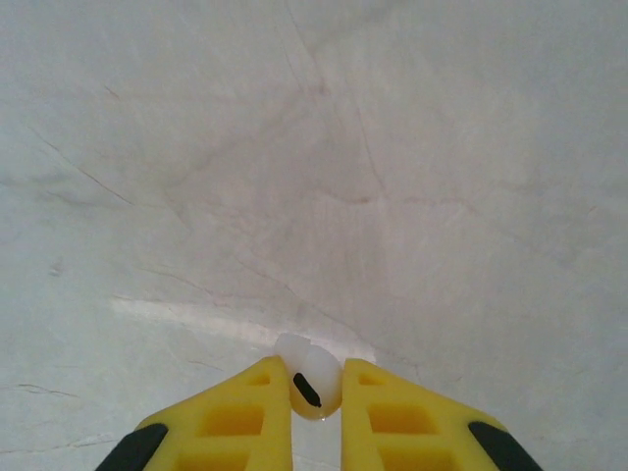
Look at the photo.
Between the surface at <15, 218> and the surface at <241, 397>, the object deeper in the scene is the surface at <15, 218>.
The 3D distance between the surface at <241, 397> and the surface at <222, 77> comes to 15 cm.
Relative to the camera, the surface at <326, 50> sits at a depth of 17 cm.
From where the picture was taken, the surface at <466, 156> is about 18 cm away.
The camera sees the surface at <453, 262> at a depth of 19 cm.
